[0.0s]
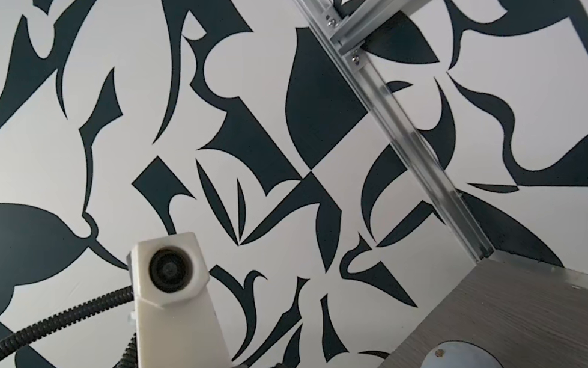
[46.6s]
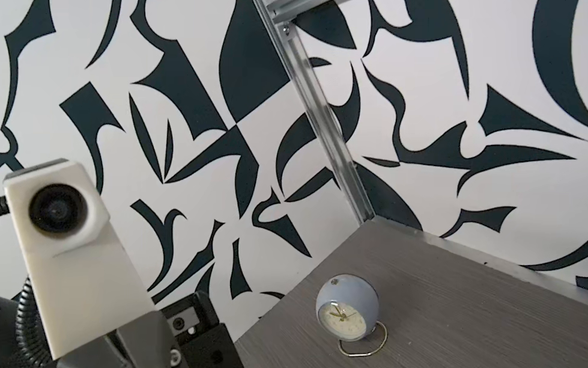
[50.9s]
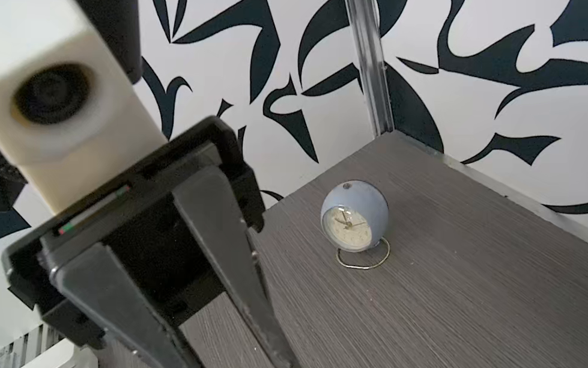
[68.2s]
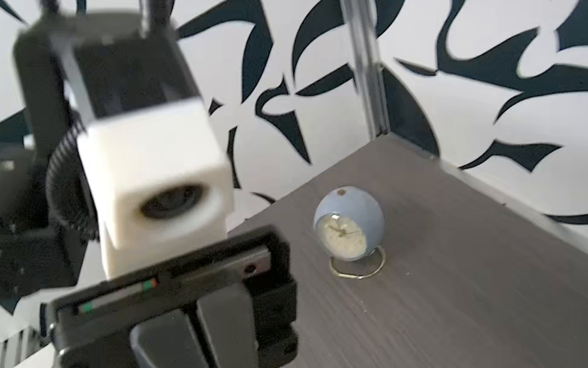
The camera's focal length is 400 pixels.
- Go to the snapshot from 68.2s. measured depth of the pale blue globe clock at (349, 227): 0.500 m
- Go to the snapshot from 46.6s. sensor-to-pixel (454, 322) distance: 0.536 m
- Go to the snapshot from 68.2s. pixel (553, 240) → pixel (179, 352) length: 0.494 m
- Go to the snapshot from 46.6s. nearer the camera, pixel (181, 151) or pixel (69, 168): pixel (69, 168)
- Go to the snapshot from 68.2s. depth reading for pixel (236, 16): 0.645 m
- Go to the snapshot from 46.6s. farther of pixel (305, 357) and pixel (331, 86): pixel (331, 86)
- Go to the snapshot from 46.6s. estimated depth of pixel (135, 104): 0.657 m
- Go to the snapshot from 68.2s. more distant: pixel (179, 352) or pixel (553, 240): pixel (553, 240)
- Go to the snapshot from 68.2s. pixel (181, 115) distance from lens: 0.104 m
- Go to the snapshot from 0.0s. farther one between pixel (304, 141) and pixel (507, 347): pixel (304, 141)
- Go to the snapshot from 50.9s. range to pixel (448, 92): 0.652 m
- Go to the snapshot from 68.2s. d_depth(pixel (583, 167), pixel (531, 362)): 0.090 m
